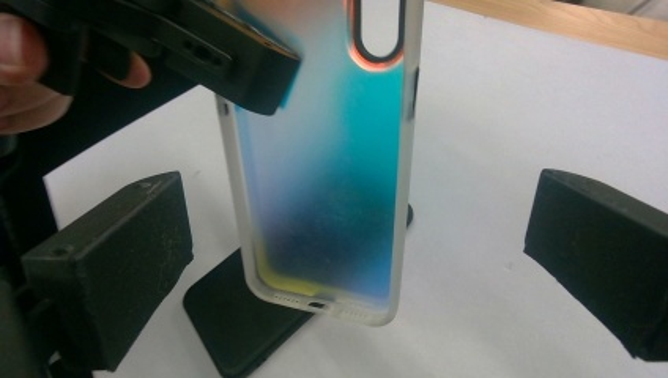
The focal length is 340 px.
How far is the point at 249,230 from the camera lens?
0.157 meters

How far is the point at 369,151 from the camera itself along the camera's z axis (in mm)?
122

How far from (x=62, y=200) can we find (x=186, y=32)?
35.3cm

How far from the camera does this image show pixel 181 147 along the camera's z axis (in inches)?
14.55

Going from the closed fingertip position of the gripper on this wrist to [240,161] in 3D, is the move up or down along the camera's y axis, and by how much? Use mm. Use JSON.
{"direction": "up", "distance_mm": 20}

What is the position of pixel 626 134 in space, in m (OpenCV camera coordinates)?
(0.218, -0.041, 0.252)

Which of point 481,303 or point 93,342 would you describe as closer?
point 93,342

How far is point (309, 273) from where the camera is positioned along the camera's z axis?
0.528ft

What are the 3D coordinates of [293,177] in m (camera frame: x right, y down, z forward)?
(-0.015, -0.005, 0.137)

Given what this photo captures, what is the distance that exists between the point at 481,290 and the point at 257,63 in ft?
0.593

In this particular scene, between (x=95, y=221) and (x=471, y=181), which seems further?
(x=471, y=181)

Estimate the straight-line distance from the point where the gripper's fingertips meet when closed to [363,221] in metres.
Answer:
0.024

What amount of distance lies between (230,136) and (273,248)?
0.056 metres

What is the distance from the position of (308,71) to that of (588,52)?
1.093ft

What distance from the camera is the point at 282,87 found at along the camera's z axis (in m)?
0.117

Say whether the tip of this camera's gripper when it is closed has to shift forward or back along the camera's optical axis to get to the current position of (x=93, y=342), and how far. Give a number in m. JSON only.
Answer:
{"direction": "back", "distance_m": 0.054}

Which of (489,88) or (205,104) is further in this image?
(205,104)

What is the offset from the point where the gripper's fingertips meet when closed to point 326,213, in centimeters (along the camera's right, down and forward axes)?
(-1.1, 0.1, 2.8)

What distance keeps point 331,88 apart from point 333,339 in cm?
15.6

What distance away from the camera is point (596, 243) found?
0.226ft

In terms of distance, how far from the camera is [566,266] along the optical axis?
7.5 cm

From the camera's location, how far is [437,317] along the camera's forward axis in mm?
203

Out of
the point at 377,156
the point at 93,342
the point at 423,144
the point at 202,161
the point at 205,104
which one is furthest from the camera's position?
the point at 205,104

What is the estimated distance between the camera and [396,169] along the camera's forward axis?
12.2 centimetres

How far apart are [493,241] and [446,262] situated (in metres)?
0.034

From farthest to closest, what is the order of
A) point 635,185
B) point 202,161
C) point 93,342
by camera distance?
point 202,161 → point 635,185 → point 93,342

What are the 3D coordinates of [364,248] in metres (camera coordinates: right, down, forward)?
(0.013, 0.024, 0.142)
